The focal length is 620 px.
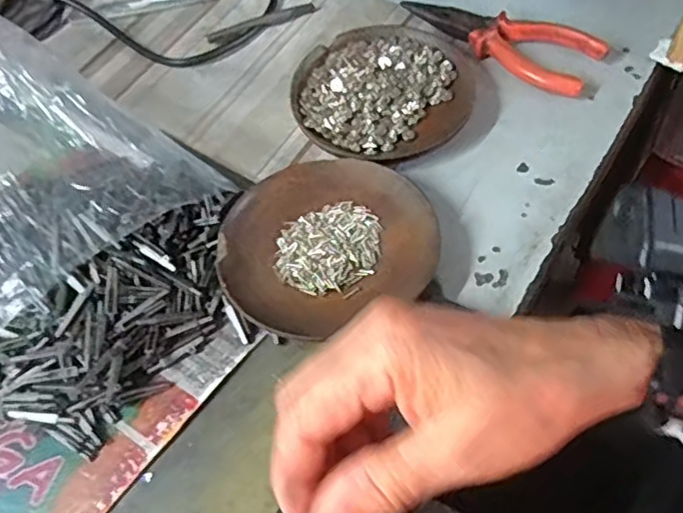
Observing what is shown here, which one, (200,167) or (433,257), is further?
(200,167)

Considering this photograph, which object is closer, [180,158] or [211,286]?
[211,286]

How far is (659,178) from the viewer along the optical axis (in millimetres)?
540

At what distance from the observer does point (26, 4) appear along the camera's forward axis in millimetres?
502

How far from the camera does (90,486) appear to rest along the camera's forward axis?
0.300m

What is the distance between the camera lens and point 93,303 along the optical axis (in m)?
0.332

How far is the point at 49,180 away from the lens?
0.353 meters

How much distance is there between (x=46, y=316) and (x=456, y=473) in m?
0.230

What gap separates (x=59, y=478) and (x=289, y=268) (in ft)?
0.475

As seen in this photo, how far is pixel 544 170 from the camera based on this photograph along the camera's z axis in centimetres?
36.5

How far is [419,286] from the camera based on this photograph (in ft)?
1.035

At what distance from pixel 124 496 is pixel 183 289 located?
0.338 ft

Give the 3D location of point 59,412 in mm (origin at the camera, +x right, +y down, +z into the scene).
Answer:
(-131, 76, 316)

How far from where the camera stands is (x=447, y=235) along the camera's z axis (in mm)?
347

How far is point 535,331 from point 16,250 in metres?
0.263

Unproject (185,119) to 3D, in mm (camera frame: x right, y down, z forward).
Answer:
(-97, -87, 428)

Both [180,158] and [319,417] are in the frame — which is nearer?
[319,417]

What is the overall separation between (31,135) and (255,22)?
0.183 meters

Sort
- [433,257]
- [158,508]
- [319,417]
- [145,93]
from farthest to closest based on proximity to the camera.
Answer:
[145,93] → [433,257] → [158,508] → [319,417]

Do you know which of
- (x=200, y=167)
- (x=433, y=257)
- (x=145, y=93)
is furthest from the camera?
(x=145, y=93)

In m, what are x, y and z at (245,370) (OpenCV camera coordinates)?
(-0.046, 0.058, 0.319)

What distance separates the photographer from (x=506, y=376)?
7.52 inches

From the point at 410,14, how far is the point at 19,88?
25.1cm
